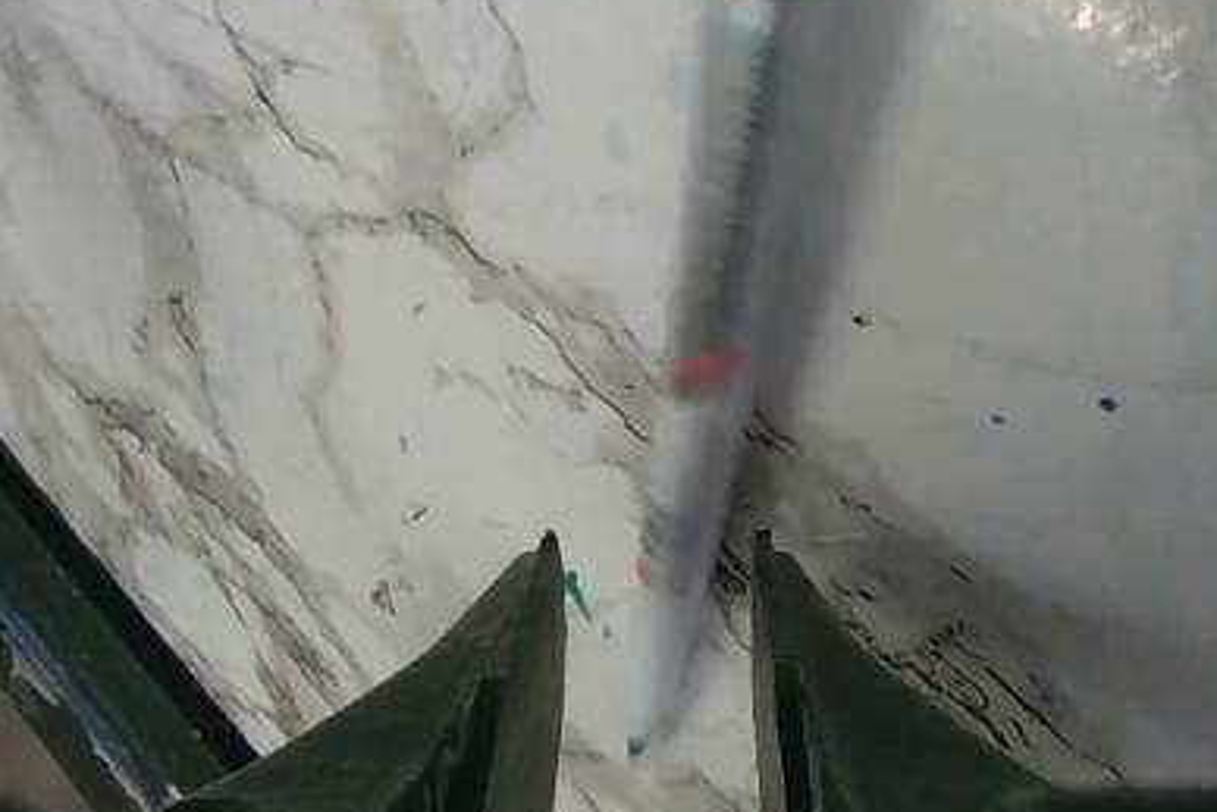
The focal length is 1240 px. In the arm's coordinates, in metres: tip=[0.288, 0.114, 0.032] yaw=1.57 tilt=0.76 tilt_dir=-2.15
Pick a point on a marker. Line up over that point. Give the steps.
Marker: pixel (738, 217)
Going straight down, the gripper lands at: (757, 505)
Gap right in the image ≈ 0.000 m
Gap up in the image ≈ 0.041 m
Image right, in the arm's axes = (cos(yaw), sin(yaw)) = (cos(1.57), sin(1.57)) = (0.001, 1.000)
Image up, in the arm's axes = (-sin(yaw), cos(yaw)) = (-1.000, 0.001)
Move = gap right · image right + gap up · image up = 0.000 · (0.001, 1.000) + 0.041 · (-1.000, 0.001) = (-0.041, 0.000) m
Target = tip + move = (0.288, 0.114) + (-0.041, 0.000) = (0.247, 0.114) m
Length of the move = √((-0.041)² + 0.000²) = 0.041 m
Lined up before moving (within 0.02 m)? 0.041 ≥ 0.02, so no
